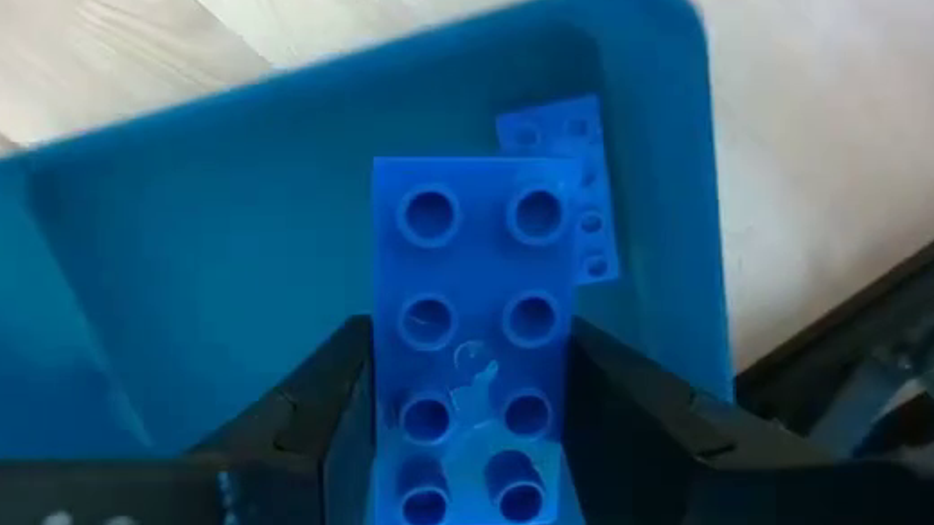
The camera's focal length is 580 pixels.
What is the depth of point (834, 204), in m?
0.202
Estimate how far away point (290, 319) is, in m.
0.251
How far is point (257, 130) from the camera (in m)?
0.219
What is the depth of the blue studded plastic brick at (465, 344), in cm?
9.3
